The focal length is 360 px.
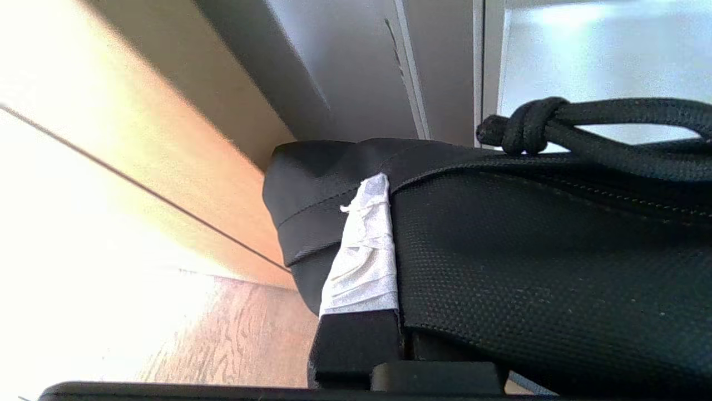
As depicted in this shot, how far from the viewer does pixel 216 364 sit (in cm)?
78.3

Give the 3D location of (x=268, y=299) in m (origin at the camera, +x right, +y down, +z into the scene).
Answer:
(-0.202, 0.210, 0.805)

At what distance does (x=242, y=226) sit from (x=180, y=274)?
0.61m

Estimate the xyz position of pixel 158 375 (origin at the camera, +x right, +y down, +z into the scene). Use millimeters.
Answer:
(-460, 389, 816)

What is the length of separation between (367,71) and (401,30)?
4.4 centimetres

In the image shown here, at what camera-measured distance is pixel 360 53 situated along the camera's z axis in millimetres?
273

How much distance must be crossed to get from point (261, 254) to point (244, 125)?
310 mm

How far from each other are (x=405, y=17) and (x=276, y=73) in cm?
12.6

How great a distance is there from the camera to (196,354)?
0.81m

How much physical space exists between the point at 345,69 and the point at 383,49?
0.04 metres

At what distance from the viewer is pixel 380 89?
1.000 feet

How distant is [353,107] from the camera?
33.3 cm

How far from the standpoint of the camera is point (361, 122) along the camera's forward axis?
0.35m

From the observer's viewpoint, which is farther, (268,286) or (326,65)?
(268,286)

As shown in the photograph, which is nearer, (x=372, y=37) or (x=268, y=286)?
(x=372, y=37)

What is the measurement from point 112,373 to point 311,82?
0.90 meters

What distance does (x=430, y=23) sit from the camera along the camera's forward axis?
0.25 meters

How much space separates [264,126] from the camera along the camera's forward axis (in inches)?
9.80

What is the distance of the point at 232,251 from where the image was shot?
0.54 meters

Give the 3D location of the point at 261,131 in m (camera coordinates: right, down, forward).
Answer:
(-0.067, -0.051, 0.246)
